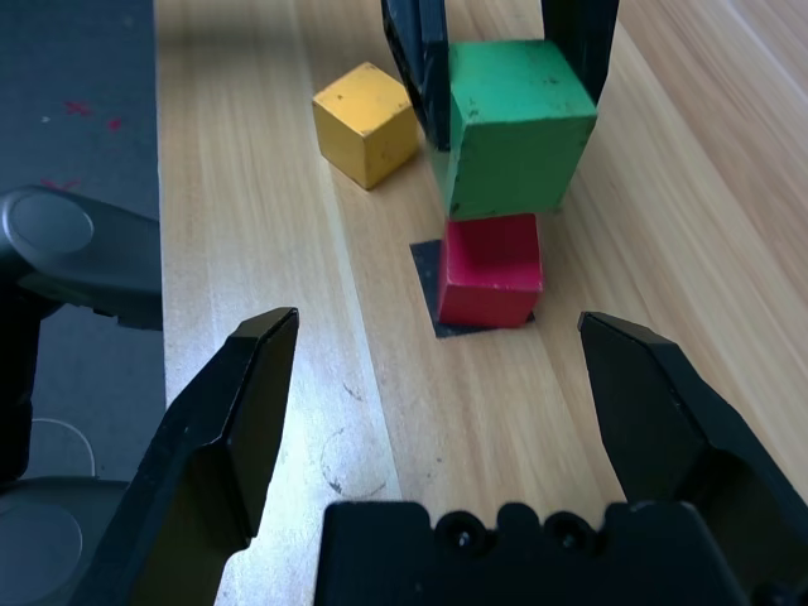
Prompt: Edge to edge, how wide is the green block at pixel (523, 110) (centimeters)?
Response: 4.6 centimetres

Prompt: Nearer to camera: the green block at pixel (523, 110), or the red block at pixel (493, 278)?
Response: the green block

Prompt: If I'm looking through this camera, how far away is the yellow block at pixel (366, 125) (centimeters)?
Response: 24.9 centimetres

